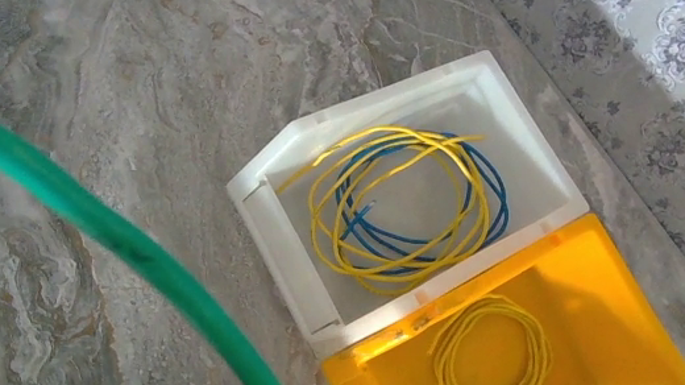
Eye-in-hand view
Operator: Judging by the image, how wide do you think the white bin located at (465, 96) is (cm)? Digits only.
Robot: 12.0
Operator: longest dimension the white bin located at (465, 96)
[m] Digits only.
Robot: 0.186
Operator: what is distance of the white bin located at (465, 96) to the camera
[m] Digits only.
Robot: 0.339
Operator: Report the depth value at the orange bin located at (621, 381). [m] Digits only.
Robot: 0.334
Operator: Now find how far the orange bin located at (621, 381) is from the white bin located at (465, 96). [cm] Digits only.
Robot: 21.2
